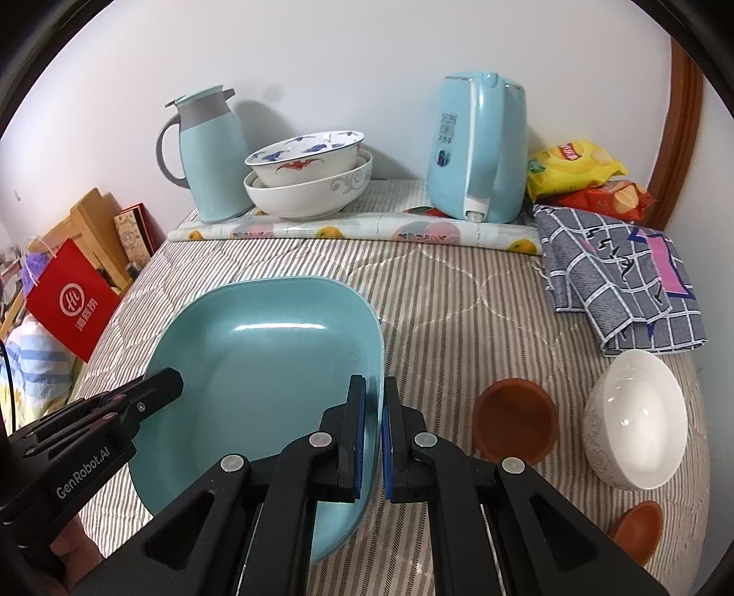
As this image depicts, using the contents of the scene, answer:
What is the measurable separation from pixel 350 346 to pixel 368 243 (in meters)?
0.23

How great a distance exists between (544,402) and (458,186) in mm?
268

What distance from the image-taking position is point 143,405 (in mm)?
104

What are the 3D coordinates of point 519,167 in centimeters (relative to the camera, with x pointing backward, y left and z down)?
(-29.5, -19.0, -18.8)

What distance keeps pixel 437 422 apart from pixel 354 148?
13.27 inches

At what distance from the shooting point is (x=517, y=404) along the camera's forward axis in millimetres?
197

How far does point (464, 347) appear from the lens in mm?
251

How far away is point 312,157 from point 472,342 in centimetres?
27.5

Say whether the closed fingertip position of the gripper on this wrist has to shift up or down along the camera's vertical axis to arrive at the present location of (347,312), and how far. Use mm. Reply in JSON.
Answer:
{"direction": "up", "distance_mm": 36}

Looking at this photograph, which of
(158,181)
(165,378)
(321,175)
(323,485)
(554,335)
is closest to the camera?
(323,485)

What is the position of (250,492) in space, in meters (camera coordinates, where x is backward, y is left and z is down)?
(-0.060, 0.033, 0.049)

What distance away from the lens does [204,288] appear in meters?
0.33

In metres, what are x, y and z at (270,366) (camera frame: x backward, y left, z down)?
(-0.153, 0.059, 0.031)

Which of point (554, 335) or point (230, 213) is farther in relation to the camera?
point (230, 213)

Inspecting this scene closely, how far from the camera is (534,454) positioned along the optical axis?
0.541 feet

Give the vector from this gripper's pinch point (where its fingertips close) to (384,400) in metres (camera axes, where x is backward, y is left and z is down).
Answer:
(0.030, -0.003, -0.004)

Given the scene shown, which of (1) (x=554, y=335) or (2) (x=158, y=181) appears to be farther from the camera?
(2) (x=158, y=181)

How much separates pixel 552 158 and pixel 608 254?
18.5 centimetres

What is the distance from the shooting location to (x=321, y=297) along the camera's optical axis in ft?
0.51

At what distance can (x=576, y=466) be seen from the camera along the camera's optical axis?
0.544 feet

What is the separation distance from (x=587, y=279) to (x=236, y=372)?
1.009 feet

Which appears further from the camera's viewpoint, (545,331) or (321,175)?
(321,175)

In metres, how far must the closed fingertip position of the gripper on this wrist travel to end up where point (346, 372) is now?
0.02

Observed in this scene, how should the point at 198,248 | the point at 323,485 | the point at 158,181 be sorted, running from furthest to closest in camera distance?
the point at 158,181
the point at 198,248
the point at 323,485

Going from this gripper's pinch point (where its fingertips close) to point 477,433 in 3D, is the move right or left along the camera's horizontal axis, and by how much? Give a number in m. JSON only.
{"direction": "right", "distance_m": 0.073}

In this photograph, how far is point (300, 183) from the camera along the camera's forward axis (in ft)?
1.06

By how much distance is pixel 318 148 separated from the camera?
42.3 cm
